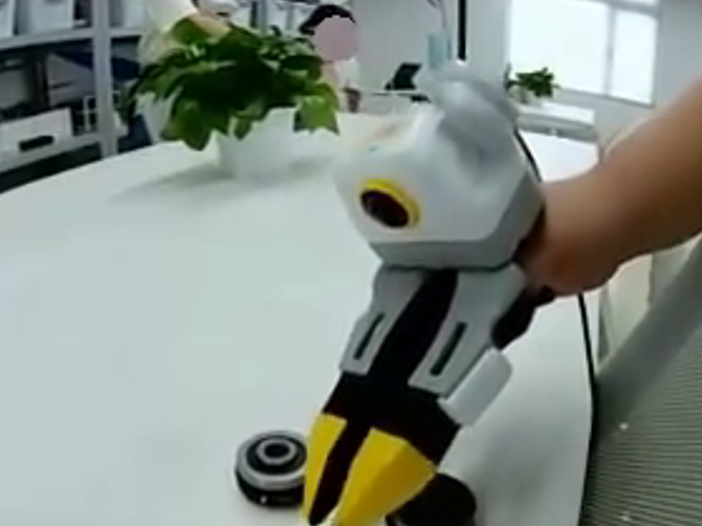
> Judging by depth only, is the plant near 245,79 nearer to the viewer than the surface at 94,257?
No.
> What's the z-distance of the surface at 237,167 from the camera? A rough figure will do.
958mm.
> depth from camera for the surface at 252,51
A rough figure will do.
870mm.
> Camera-to-surface at 597,257 range? A rough figure will do.
254mm.
> Checking: how far is the surface at 476,21 from my camera right now? A rough figure will do.
5055mm.
> Tell me the distance from the camera to the surface at 114,81. A rough figure will do.
2689mm.
> please estimate depth for the surface at 532,230
A rough figure will do.
239mm.
